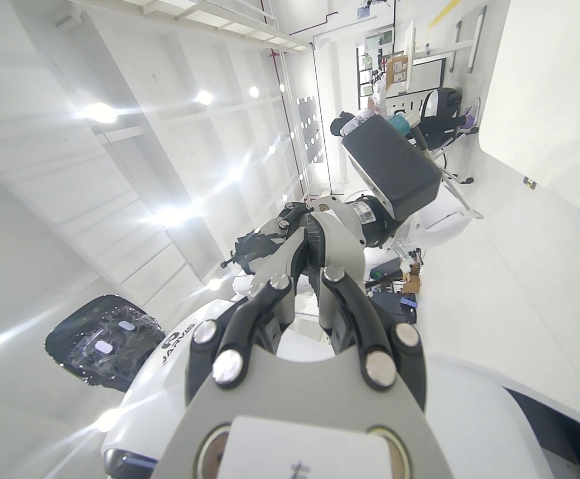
deeper object, the point at (x=423, y=310) vs the point at (x=156, y=134) = The point at (x=423, y=310)
deeper object, the point at (x=528, y=136) vs the point at (x=183, y=53) = The point at (x=183, y=53)
deeper object, the point at (x=112, y=73) vs the point at (x=300, y=153) = The point at (x=300, y=153)
